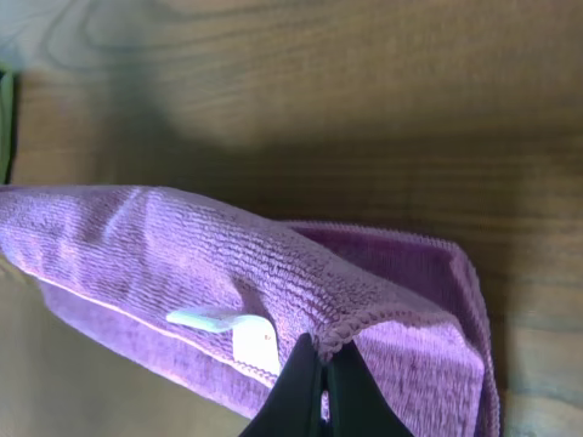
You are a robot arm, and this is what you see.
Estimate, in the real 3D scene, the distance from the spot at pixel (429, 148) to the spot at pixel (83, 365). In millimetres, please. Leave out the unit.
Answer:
344
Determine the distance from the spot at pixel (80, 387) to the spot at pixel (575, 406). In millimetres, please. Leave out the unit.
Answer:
370
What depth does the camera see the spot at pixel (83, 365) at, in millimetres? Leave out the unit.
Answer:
355
